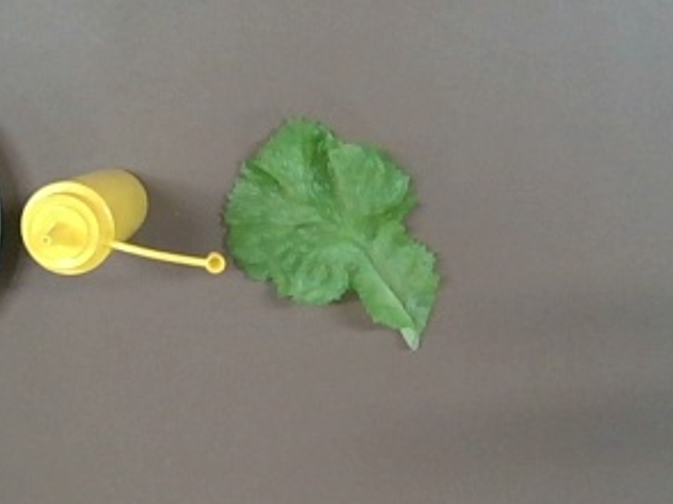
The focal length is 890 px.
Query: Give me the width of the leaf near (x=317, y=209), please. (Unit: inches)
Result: ~6 in
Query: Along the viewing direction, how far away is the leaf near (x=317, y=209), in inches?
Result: ~23 in
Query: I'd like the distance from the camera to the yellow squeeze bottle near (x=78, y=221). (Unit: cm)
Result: ~44 cm
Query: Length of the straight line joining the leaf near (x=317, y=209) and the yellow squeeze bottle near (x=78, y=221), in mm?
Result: ~188 mm
